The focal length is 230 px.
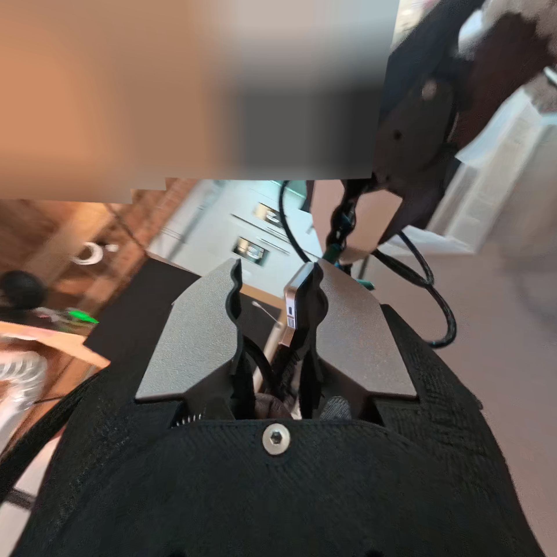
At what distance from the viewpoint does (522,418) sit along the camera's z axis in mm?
187

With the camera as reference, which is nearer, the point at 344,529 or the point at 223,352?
the point at 344,529

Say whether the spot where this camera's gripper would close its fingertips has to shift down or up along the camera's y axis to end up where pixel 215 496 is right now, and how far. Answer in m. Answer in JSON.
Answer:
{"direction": "down", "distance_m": 0.049}

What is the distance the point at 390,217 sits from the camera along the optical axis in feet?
0.52

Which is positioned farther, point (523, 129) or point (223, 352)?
point (523, 129)

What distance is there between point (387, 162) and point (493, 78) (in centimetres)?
6.0

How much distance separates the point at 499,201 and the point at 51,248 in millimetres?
3821

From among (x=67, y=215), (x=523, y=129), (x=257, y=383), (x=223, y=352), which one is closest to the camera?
(x=223, y=352)

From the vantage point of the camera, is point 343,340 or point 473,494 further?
point 343,340

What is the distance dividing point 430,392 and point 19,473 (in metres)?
0.12

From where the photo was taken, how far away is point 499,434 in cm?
19.6

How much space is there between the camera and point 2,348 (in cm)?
240.8

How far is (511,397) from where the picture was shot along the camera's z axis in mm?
200

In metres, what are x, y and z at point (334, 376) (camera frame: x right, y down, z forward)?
(0.016, 0.028, 0.067)

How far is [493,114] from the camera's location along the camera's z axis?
0.419 ft

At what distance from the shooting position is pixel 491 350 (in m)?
0.23

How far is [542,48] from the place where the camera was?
0.374ft

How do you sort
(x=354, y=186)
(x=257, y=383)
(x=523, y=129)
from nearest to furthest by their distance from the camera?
(x=354, y=186) → (x=523, y=129) → (x=257, y=383)

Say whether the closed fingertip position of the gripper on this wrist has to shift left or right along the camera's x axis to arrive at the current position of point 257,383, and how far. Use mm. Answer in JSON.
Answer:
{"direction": "left", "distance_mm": 44}

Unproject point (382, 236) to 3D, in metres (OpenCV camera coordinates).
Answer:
(0.075, -0.031, 0.170)

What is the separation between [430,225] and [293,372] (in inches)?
16.27

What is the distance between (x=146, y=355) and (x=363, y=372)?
6.6cm

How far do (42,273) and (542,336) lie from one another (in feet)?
12.62

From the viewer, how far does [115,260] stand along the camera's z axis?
155.69 inches

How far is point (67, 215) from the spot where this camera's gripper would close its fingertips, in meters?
3.75

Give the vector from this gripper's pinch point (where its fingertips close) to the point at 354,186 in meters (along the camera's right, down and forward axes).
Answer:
(0.057, -0.058, 0.028)

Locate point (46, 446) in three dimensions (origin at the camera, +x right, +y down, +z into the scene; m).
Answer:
(-3.780, 2.740, 3.809)
